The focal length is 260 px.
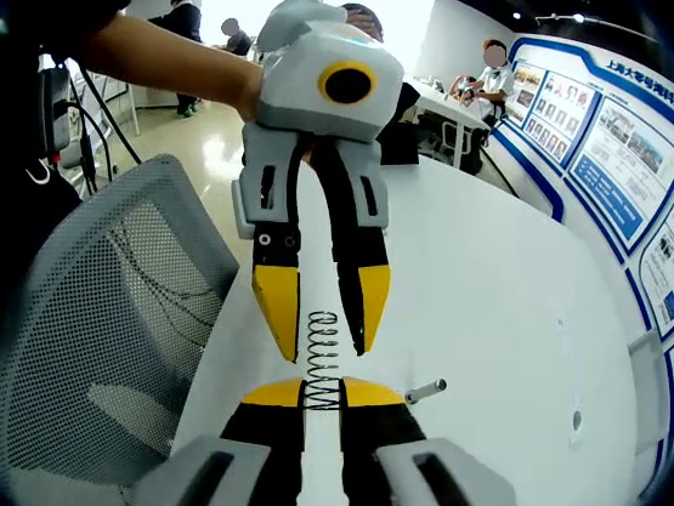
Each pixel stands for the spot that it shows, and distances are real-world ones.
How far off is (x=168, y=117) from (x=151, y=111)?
0.599m

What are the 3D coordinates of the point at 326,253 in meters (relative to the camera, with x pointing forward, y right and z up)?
(0.346, -0.015, 0.000)

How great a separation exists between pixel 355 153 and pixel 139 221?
0.198 metres

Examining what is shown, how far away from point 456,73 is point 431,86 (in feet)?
3.858

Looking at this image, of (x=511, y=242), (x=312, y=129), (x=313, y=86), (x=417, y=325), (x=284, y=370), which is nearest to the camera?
(x=313, y=86)

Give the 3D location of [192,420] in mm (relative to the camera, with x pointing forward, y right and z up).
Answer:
(172, -132, -155)

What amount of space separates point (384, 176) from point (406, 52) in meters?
4.055

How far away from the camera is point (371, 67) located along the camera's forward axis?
0.097 meters

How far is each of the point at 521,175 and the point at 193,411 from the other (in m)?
3.686

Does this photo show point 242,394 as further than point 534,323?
No

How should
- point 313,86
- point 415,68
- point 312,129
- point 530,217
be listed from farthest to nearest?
point 415,68 > point 530,217 > point 312,129 > point 313,86

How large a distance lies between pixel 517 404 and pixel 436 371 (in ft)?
0.503

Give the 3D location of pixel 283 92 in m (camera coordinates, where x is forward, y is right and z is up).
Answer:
(0.108, -0.025, 0.080)

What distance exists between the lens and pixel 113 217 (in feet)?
0.513

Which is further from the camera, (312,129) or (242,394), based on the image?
(242,394)

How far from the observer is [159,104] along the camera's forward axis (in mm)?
2523

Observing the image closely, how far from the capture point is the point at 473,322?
32.2cm

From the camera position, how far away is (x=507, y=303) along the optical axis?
361 millimetres

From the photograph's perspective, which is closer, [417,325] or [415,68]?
[417,325]

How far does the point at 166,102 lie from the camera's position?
2.512 metres

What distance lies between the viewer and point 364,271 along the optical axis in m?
0.135

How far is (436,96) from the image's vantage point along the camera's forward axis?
1.956m

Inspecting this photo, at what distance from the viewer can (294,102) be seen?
115mm
